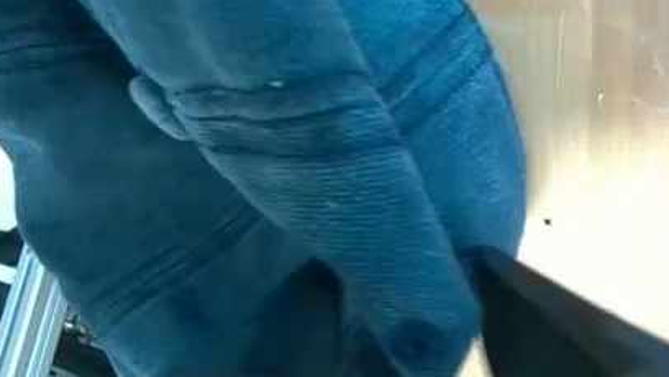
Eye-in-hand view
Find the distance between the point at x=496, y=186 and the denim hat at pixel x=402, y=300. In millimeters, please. 35
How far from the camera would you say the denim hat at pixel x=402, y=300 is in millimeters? 94
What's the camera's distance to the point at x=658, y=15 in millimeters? 96
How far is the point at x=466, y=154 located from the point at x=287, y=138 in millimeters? 39
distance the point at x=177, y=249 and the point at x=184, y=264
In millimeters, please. 4
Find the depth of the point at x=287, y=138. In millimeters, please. 92
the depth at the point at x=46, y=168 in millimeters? 133
